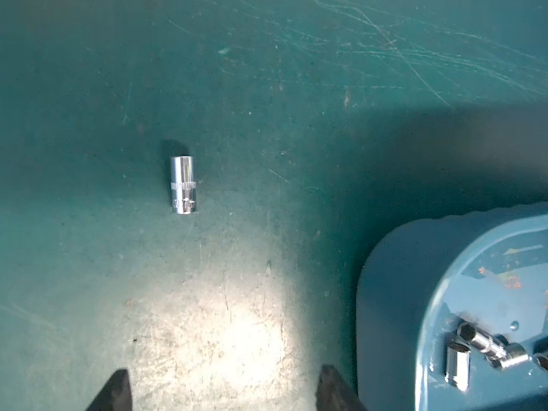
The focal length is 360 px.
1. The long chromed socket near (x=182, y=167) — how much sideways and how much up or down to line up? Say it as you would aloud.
left by two centimetres; up by one centimetre
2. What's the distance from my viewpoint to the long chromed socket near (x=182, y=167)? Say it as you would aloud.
seventeen centimetres
